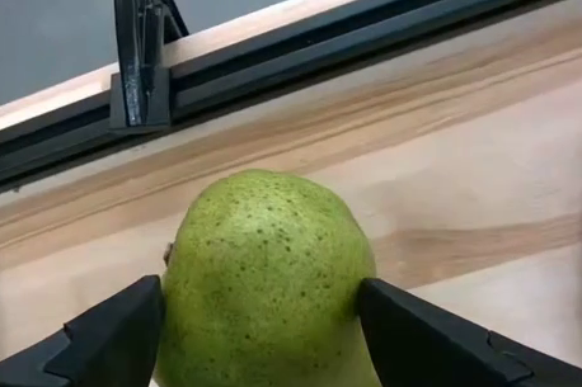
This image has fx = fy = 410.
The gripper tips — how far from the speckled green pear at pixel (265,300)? Approximately 1.3 cm
